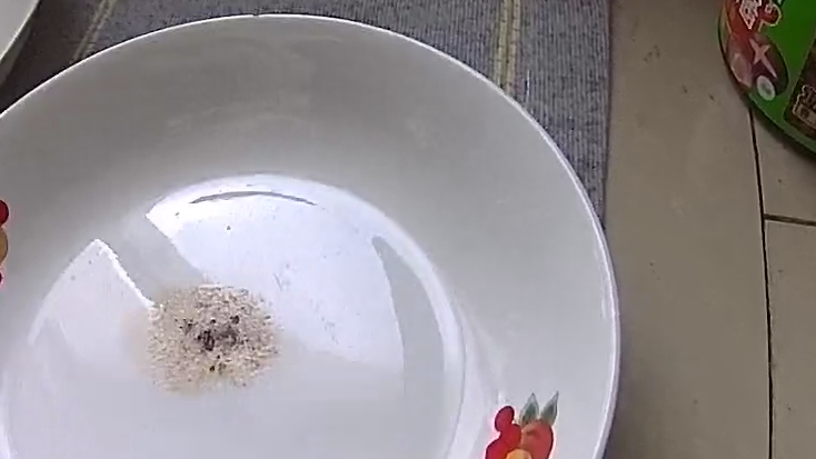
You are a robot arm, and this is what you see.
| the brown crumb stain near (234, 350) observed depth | 20 centimetres. |
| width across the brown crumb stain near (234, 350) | 3 centimetres. |
